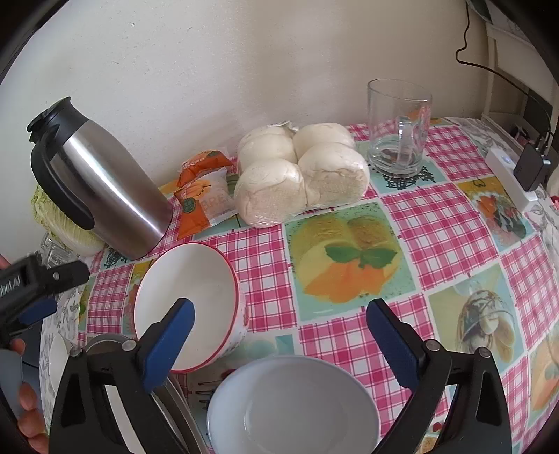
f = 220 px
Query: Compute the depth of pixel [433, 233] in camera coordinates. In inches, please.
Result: About 7.3 inches
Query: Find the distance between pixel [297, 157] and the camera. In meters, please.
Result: About 0.227 meters
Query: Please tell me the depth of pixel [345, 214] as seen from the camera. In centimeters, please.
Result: About 23.1 centimeters
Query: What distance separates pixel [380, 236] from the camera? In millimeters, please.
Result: About 203 millimeters
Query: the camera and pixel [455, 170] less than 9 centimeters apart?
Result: No
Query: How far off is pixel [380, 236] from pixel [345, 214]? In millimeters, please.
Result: About 48 millimeters
